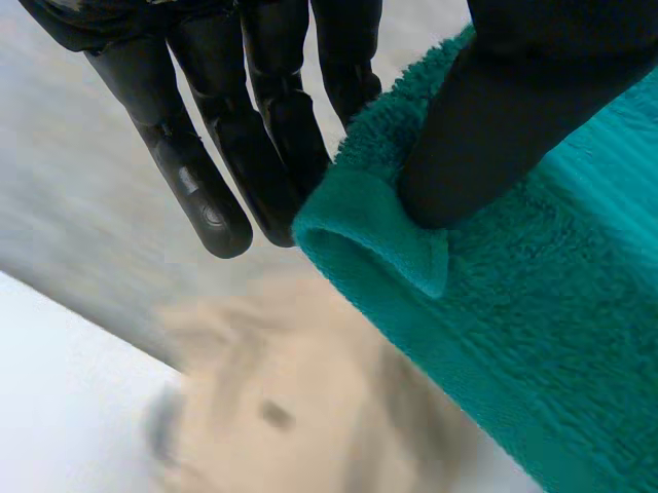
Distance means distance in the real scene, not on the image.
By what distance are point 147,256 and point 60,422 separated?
0.803 ft

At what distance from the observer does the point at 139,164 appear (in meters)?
0.557

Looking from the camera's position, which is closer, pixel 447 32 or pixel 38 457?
pixel 38 457

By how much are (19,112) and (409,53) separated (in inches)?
21.42

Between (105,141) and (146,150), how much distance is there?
5.1 centimetres

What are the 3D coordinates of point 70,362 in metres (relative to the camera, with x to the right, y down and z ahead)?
(-0.329, 0.142, 0.507)

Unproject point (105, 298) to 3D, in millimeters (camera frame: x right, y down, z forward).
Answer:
(-335, 72, 599)

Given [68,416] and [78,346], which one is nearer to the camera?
[68,416]

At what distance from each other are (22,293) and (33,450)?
241 mm

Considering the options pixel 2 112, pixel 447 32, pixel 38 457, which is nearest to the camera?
pixel 38 457

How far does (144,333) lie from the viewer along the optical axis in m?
0.631

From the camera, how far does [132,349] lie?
0.611 meters

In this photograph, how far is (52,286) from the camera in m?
0.571

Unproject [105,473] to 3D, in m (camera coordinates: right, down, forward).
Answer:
(-0.234, 0.234, 0.416)

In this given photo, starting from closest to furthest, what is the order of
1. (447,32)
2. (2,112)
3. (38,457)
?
(38,457)
(2,112)
(447,32)

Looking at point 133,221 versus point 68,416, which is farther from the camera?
point 133,221

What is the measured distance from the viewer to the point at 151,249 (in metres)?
0.597

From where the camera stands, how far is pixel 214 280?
2.097 ft

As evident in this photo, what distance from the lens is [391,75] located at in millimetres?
628

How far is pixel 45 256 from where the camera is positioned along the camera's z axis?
21.95 inches

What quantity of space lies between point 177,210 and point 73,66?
0.217 metres

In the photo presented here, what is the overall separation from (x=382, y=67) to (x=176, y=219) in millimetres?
389

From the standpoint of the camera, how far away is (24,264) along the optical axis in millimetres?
553
